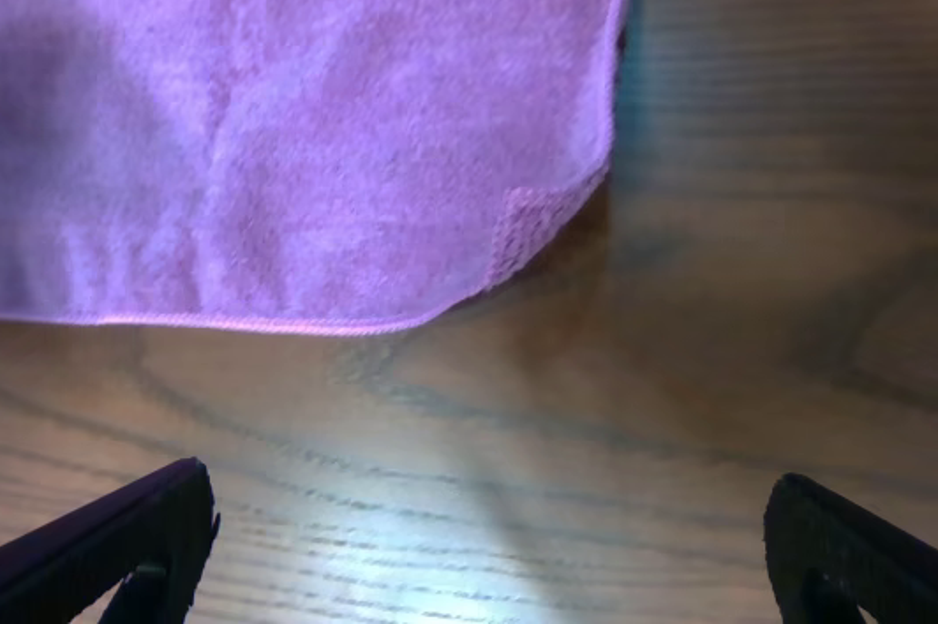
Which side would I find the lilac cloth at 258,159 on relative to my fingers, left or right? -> Left
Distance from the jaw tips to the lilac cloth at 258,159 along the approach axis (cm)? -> 13.5 cm
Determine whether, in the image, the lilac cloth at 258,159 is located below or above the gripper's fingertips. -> Above
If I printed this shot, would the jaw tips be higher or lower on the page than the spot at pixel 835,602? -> Higher
